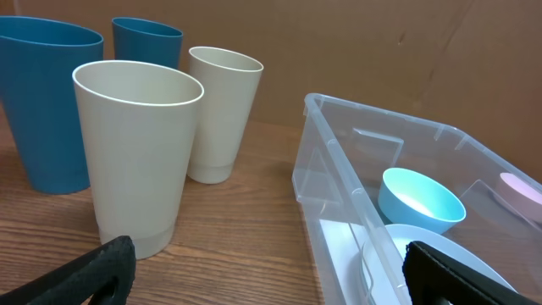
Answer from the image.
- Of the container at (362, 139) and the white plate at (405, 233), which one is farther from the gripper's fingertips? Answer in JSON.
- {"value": "container"}
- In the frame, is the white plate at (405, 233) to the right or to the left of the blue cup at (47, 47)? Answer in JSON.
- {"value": "right"}
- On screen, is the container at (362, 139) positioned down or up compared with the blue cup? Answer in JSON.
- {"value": "down"}
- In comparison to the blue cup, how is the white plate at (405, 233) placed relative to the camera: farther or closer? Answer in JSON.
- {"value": "farther"}
